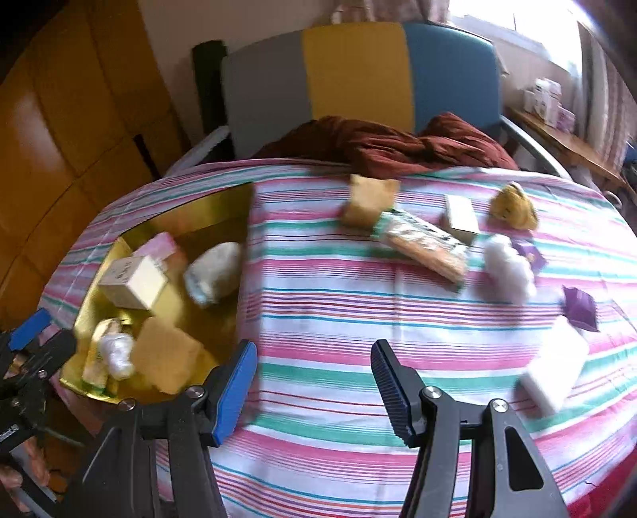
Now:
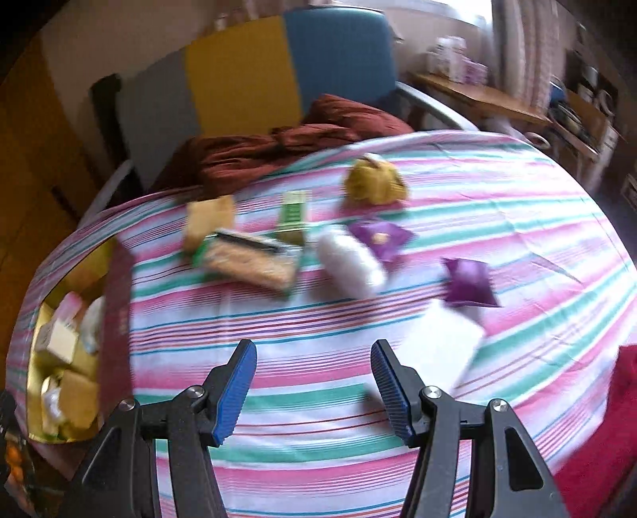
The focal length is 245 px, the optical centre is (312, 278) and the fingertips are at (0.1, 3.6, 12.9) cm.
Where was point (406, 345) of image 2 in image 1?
[543, 349]
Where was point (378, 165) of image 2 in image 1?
[522, 194]
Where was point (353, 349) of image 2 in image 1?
[510, 345]
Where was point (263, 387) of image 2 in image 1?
[438, 370]
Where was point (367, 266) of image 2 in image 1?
[527, 279]
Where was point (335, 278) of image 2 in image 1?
[498, 282]
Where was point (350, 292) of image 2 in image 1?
[509, 297]
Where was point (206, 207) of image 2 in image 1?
[372, 184]
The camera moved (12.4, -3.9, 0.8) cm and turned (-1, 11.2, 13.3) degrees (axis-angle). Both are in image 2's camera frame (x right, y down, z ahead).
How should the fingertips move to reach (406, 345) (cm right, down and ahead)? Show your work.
Same point in image 1: (543, 349)
Lens distortion: too large to triangulate
Estimated depth ≈ 17.3 cm
Right of the camera ≈ 7.2 cm
Down from the camera ≈ 5.1 cm
Offset = (right, down, depth) - fingertips = (7.2, 5.1, 17.3) - (0.1, 3.6, 12.9) = (7.1, 1.5, 4.4) cm
If I closed now, would that point be between the fingertips? no
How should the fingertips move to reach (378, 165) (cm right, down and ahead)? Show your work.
Same point in image 1: (522, 194)
Lens distortion: too large to triangulate
Estimated depth ≈ 26.5 cm
Right of the camera ≈ 7.9 cm
Down from the camera ≈ -13.6 cm
Offset = (right, down, depth) - fingertips = (7.9, -13.6, 26.5) - (0.1, 3.6, 12.9) = (7.8, -17.2, 13.6) cm
If I closed now, would that point be between the fingertips? no
